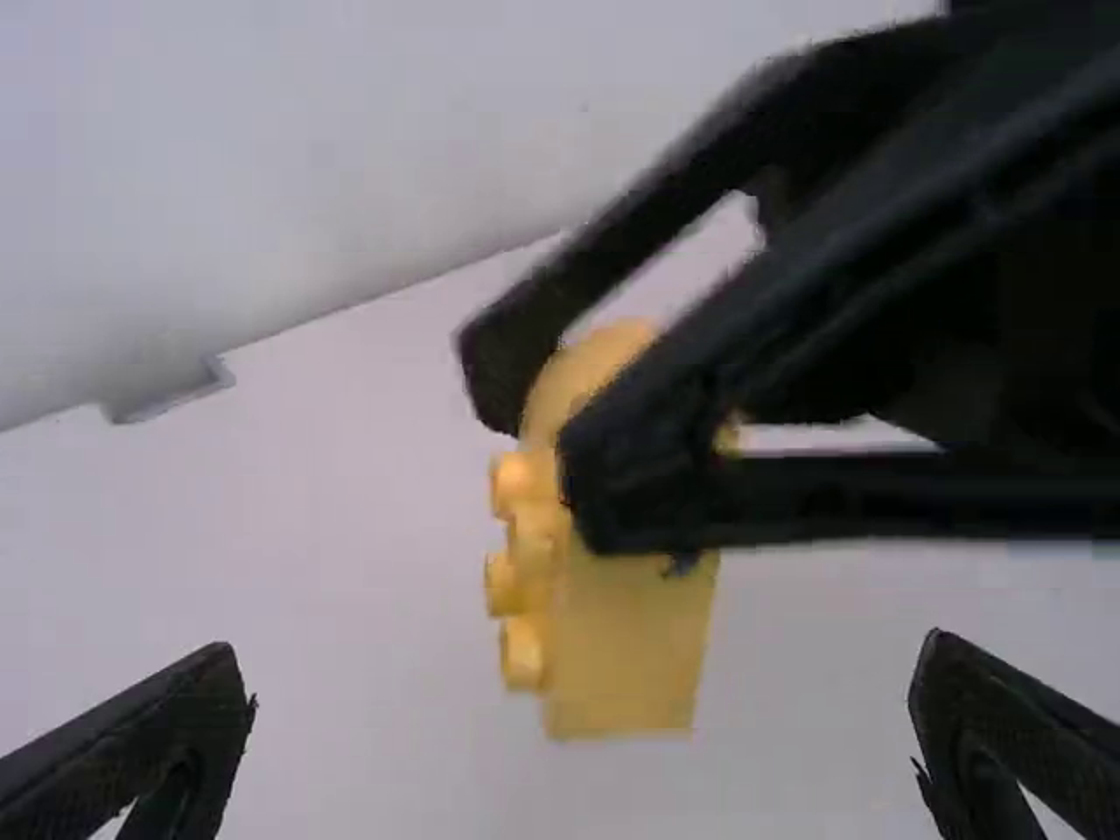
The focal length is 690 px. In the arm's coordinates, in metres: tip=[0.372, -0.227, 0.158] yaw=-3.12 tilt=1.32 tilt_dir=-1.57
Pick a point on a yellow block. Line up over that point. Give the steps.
Yellow block: pixel (629, 620)
Going straight down, the gripper lands at: (578, 674)
Error right in the picture: about 0.005 m
Error up in the picture: about 0.001 m
Picture right, in the arm's axes = (cos(yaw), sin(yaw)) = (cos(-3.12), sin(-3.12)) = (-1.000, -0.022)
Picture up, in the arm's axes = (-sin(yaw), cos(yaw)) = (0.022, -1.000)
Move = error right * picture right + error up * picture up = 0.005 * (-1.000, -0.022) + 0.001 * (0.022, -1.000) = (-0.005, -0.001) m
Goal = tip + move = (0.372, -0.227) + (-0.005, -0.001) = (0.367, -0.228) m
Distance to move = sqrt((-0.005)^2 + (-0.001)^2) = 0.005 m
Already lined up (within 0.02 m)? 0.005 < 0.02, so yes
